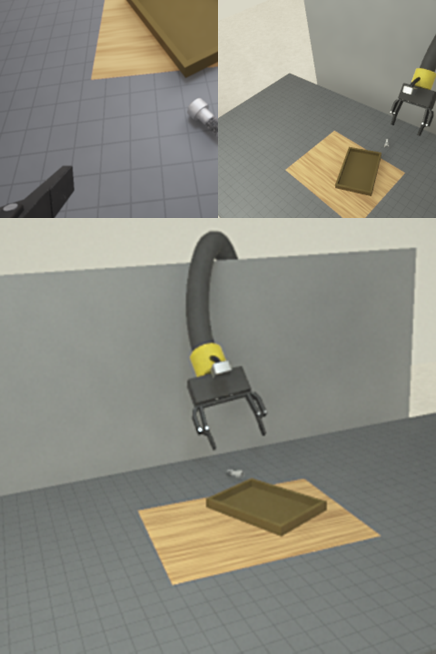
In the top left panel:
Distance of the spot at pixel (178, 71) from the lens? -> About 23.1 centimetres.
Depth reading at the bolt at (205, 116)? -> About 17.9 centimetres.
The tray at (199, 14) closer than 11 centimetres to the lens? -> No.
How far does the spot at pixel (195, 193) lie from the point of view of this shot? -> About 16.7 centimetres.
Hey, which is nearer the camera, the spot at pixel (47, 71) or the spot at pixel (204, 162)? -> The spot at pixel (204, 162).
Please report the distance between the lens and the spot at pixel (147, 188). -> About 18.2 centimetres.
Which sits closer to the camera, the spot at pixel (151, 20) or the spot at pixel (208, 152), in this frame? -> The spot at pixel (208, 152).
